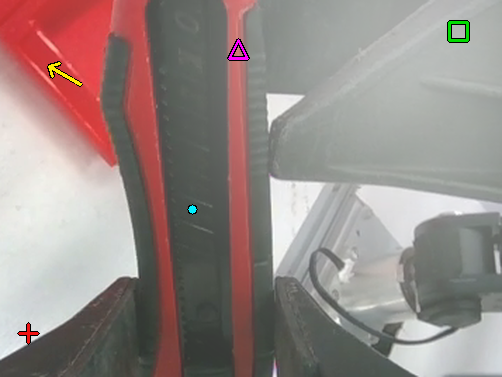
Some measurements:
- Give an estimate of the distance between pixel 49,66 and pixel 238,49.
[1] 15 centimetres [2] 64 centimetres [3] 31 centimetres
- 3
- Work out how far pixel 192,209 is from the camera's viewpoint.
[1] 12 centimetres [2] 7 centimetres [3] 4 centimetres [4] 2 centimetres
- 1
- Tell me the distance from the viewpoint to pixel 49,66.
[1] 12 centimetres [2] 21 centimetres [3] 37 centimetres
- 3
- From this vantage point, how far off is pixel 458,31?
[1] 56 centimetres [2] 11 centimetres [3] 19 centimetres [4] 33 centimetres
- 2
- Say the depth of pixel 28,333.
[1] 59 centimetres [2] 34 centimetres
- 2
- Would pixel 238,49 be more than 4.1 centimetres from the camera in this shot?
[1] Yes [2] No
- 1
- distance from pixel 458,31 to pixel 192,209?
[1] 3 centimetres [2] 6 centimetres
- 2
